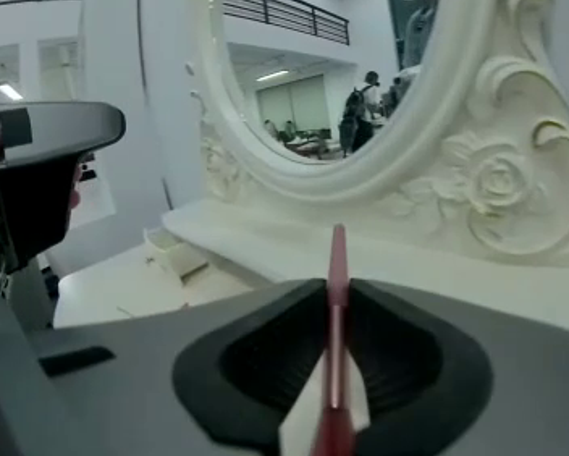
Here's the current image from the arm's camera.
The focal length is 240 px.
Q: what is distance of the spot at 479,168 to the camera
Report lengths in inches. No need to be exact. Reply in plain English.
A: The distance from the camera to the spot at 479,168 is 6 in.
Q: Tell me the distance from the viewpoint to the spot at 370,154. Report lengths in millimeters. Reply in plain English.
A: The range from the camera to the spot at 370,154 is 232 mm.
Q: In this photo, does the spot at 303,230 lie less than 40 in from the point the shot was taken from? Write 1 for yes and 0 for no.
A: 1
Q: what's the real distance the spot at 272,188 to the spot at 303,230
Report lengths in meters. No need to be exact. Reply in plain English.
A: The actual distance between the spot at 272,188 and the spot at 303,230 is close to 0.08 m.
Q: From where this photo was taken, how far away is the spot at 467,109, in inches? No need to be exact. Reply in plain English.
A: In this image, the depth of the spot at 467,109 is roughly 6 in.
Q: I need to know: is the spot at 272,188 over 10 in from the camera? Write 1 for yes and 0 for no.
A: 1
